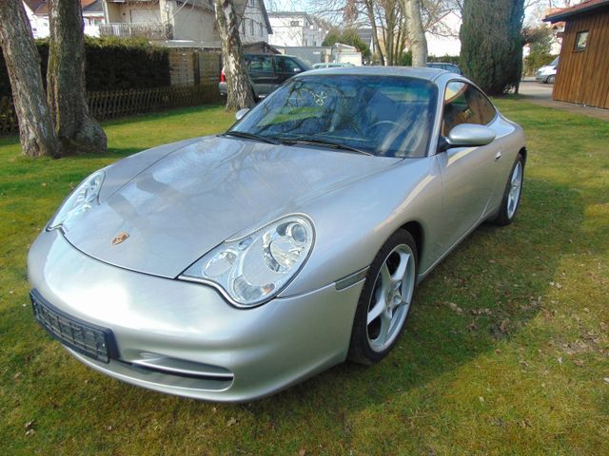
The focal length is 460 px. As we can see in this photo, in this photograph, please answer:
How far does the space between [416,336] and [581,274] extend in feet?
5.43

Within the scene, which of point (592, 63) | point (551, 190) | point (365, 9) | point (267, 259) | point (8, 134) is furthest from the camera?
point (365, 9)

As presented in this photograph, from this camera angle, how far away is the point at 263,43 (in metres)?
24.9

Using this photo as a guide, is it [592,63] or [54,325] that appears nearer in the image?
[54,325]

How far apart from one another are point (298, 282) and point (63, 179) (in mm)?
5057

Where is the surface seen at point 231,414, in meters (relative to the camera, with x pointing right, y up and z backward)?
(-0.32, -0.83, -2.02)

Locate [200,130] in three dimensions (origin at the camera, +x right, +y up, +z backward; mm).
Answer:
(-2396, 2243, -10484)

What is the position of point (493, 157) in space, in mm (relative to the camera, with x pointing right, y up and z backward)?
(1416, 531, -3418)

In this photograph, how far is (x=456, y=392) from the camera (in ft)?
7.05

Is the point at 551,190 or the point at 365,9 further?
the point at 365,9

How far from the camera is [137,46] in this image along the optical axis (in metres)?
14.0

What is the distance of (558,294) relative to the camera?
10.1 ft

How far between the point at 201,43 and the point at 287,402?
30239 millimetres

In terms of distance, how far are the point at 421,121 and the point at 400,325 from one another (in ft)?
4.05

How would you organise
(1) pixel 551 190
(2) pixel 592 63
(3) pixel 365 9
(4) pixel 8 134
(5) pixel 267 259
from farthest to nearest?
(3) pixel 365 9, (2) pixel 592 63, (4) pixel 8 134, (1) pixel 551 190, (5) pixel 267 259

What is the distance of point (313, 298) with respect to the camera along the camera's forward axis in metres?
1.75

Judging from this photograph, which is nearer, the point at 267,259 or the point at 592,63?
the point at 267,259

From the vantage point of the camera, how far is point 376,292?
7.43ft

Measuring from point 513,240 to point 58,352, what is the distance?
353 centimetres

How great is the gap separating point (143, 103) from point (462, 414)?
13.8 meters

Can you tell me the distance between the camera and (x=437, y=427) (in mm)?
1962

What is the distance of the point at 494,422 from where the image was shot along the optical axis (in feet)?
6.53

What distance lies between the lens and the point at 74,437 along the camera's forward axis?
1890 millimetres
